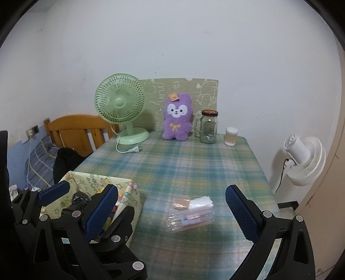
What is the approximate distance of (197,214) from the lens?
0.901 feet

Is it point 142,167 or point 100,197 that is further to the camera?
point 142,167

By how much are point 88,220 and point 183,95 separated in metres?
0.62

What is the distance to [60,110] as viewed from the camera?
0.79 meters

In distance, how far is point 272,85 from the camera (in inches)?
18.85

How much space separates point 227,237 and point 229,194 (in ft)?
0.67

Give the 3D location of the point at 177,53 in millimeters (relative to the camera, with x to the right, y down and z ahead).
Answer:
(29, -448, 515)

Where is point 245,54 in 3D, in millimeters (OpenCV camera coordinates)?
(354, -451, 441)

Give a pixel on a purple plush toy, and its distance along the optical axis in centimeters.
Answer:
[177,117], 57.8 centimeters

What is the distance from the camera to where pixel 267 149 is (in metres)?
0.65

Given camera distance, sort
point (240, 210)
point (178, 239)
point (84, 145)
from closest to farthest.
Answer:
1. point (240, 210)
2. point (178, 239)
3. point (84, 145)

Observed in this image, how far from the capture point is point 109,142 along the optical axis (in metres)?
0.63

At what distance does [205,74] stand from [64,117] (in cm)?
104.6

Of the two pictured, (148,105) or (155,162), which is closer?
(155,162)

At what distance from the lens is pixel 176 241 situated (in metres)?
0.22

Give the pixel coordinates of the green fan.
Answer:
[120, 107]

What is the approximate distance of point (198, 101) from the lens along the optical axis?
24.38 inches

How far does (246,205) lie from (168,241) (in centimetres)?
22.4

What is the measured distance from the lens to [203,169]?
429 mm

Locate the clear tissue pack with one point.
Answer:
[191, 212]

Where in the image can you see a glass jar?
(208, 127)

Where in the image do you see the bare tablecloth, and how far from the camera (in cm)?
(194, 168), 43.8 cm
